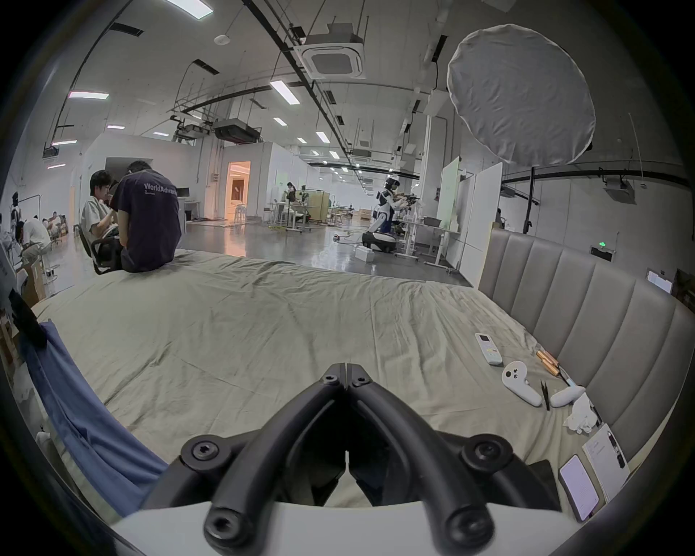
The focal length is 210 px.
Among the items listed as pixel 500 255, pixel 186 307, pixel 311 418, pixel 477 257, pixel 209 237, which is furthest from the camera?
pixel 209 237

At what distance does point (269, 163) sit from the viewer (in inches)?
234.04

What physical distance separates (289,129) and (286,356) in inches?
325.87

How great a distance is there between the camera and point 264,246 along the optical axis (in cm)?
367.7

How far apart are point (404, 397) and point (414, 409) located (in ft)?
0.102

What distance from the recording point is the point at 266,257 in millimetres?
3009

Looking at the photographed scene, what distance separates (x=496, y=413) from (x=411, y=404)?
184mm

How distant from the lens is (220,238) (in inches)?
160.75

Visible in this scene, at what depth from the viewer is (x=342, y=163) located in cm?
692.9

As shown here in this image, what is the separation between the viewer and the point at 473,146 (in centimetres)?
487.7

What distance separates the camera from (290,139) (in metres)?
6.497

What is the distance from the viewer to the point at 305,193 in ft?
21.653

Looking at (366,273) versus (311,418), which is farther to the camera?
(366,273)

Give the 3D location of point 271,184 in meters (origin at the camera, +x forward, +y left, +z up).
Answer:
(6.328, 2.627, 3.228)

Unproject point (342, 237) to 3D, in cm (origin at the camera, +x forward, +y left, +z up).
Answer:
(515.6, 13.0, 104.2)

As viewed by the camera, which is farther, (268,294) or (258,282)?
(258,282)

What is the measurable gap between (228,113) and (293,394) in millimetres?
8330

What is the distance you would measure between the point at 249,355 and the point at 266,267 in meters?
0.601

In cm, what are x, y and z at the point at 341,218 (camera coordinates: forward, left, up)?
(677.1, 22.2, 202.5)

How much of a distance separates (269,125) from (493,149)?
776.9 cm

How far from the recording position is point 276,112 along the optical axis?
212.44 inches

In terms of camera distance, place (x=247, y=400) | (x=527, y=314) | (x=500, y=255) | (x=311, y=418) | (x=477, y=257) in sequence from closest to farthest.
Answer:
(x=311, y=418), (x=247, y=400), (x=527, y=314), (x=500, y=255), (x=477, y=257)

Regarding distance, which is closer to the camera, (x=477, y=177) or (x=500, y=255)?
(x=500, y=255)
